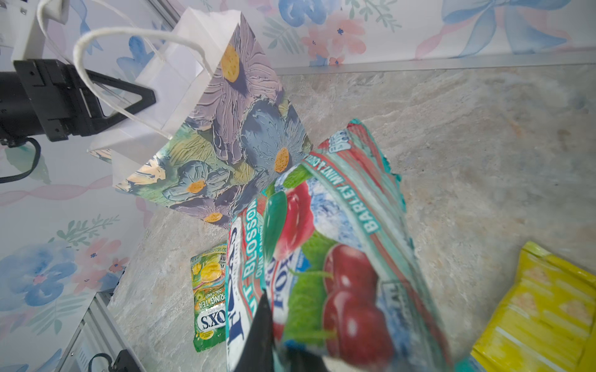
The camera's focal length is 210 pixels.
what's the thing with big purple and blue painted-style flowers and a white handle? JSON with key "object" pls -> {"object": "paper gift bag"}
What depth would a depth sensor at the camera report for the spot at pixel x=476, y=146? -> 0.305 m
I'm trying to tell which is farther from the camera, the spot at pixel x=54, y=256 or the spot near x=338, y=241. -> the spot at pixel x=54, y=256
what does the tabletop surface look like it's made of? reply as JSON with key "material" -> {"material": "stone or a stone-look laminate"}
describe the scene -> A gripper is holding a shiny candy packet up close to the camera, above a mottled grey-beige surface. A floral-patterned bag with white handles hangs from another black gripper at the upper left, and a green and yellow packet and a mostly yellow packet lie on the surface. The walls around it are covered in a pastel print of flowers and ribbons.
